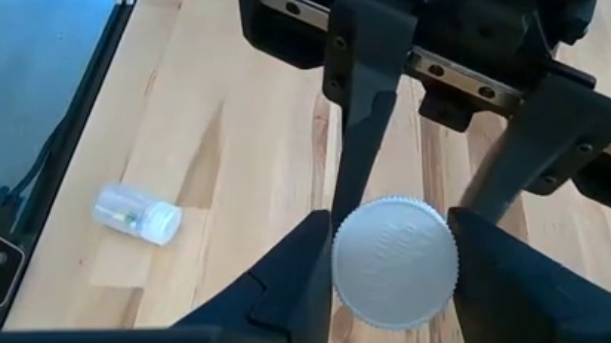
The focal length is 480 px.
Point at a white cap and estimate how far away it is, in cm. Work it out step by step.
Position in the image: (392, 244)
Edges: (395, 197), (395, 328)
Size in pixels = 328 − 197 = 131 px
Physical size ≈ 2.6 cm
Distance from the camera = focal length × physical size ÷ size in pixels = 480 × 2.6 ÷ 131 = 9.5 cm
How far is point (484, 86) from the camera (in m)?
0.181
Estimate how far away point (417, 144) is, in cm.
45.0
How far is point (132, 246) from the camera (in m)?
0.383
